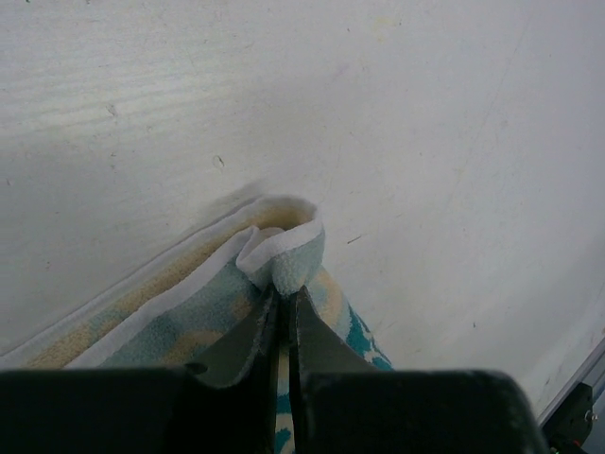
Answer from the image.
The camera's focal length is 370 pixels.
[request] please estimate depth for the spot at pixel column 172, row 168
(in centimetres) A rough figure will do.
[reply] Roughly 14 cm
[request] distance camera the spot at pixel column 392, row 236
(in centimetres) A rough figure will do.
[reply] Roughly 21 cm
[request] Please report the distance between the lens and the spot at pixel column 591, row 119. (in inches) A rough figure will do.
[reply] Roughly 13 in
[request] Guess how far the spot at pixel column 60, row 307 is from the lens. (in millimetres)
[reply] Roughly 125 mm
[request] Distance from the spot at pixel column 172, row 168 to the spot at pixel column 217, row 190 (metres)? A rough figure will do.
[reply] Roughly 0.02 m
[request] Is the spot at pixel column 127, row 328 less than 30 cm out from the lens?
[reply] Yep
